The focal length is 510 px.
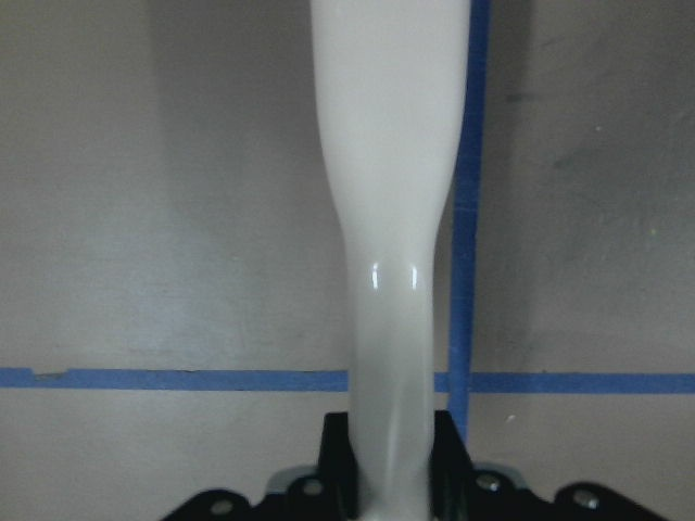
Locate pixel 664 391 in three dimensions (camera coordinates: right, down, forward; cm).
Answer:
(13.8, 5.8, 22.2)

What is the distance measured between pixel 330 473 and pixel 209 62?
0.152m

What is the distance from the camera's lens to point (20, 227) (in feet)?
0.684

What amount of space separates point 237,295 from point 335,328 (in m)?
0.044

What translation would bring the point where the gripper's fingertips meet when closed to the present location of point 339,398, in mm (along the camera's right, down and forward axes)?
(-16, 4, 66)

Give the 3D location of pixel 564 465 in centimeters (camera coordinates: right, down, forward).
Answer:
(9.9, 9.4, 23.2)

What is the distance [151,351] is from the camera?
0.728ft

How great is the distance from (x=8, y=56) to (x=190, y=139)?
7.5cm

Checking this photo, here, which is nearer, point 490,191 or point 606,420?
point 490,191

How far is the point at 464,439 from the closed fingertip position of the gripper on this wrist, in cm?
8.4

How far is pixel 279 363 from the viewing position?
0.729 ft

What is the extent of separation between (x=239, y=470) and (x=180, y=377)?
54mm

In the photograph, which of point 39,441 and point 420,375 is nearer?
point 420,375

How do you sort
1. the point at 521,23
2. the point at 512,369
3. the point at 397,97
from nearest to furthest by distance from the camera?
the point at 397,97
the point at 521,23
the point at 512,369

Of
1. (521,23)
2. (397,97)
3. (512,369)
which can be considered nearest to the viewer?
(397,97)

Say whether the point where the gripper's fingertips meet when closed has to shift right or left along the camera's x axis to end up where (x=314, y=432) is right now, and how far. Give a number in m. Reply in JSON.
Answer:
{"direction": "left", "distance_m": 0.028}

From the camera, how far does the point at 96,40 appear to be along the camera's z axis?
18.9 cm

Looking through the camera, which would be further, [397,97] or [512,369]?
[512,369]

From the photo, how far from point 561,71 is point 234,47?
123mm

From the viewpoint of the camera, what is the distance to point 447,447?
0.134 metres

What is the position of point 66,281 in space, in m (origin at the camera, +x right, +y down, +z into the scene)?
(-0.120, 0.009, 0.214)

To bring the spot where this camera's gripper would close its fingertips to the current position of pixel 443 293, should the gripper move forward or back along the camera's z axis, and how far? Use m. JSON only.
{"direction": "forward", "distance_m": 0.052}

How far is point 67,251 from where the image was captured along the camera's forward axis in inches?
8.30

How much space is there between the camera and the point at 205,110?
0.639ft

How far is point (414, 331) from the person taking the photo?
0.423 ft

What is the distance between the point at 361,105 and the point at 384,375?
6.8cm

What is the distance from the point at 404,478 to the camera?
0.130m
